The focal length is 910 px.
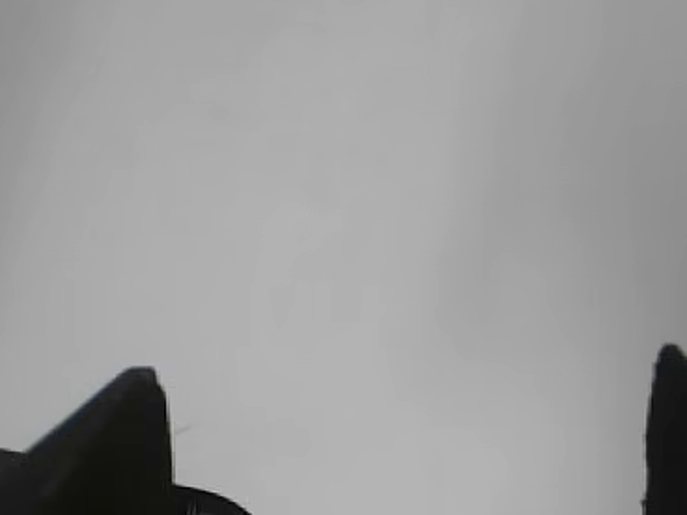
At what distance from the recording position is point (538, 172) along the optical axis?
41.4cm

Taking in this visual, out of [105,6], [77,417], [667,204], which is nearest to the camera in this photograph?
[77,417]

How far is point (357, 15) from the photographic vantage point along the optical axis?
44.0 cm

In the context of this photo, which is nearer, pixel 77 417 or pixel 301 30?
pixel 77 417

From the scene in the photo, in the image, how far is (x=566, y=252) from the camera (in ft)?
1.335

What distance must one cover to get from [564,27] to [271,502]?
0.839ft

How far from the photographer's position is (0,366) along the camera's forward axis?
0.450m

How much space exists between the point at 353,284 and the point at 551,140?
11.3cm

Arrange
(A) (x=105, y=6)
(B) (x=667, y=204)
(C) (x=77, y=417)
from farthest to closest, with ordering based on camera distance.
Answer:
1. (A) (x=105, y=6)
2. (B) (x=667, y=204)
3. (C) (x=77, y=417)

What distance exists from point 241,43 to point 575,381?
0.226m

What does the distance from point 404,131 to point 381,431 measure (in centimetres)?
13.9

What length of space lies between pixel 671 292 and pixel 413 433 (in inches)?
5.12

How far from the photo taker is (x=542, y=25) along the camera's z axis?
423 millimetres

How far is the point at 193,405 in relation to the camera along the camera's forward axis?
429mm

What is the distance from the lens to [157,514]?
116 millimetres

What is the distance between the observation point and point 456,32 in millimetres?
430

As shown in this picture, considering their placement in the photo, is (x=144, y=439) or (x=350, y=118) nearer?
(x=144, y=439)

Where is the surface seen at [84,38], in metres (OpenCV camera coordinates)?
(-0.128, -0.109, 0.465)

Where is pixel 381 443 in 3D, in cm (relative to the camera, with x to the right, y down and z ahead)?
(1.7, 8.3, 41.1)

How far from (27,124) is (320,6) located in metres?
0.155

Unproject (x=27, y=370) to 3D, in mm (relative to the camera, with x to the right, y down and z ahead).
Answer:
(-147, 52, 447)

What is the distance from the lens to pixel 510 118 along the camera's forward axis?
42.0 cm

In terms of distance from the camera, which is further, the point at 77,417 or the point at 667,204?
the point at 667,204
